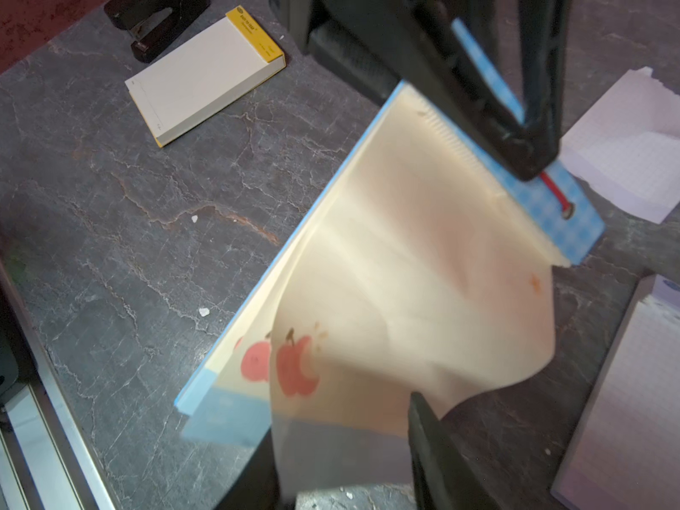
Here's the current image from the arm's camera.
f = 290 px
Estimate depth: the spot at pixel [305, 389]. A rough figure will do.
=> It's roughly 8 cm from the lens.
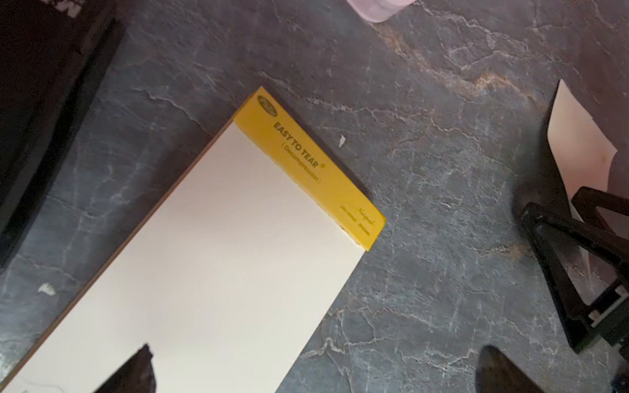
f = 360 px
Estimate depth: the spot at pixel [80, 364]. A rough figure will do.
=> It's roughly 14 cm from the lens.
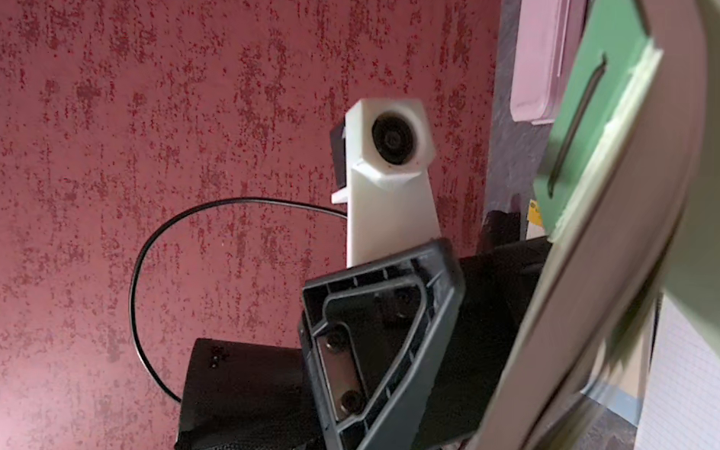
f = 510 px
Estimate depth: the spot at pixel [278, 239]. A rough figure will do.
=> It's roughly 71 cm from the lens.
